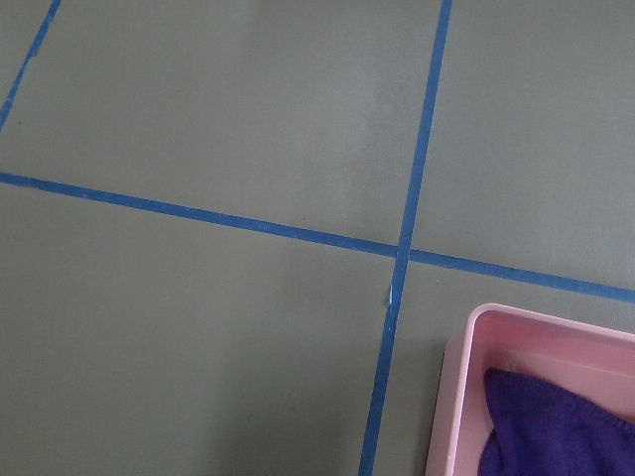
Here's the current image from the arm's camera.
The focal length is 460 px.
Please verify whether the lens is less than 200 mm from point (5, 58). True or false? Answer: false
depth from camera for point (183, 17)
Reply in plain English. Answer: From the viewpoint of this photo, point (183, 17) is 472 mm away.
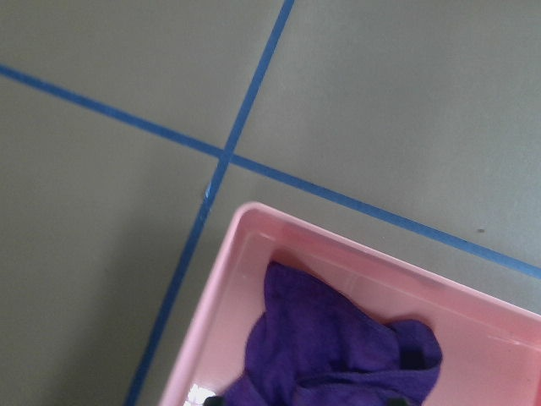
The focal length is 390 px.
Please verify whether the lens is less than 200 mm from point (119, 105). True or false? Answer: false
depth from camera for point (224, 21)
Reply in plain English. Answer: From the viewpoint of this photo, point (224, 21) is 406 mm away.
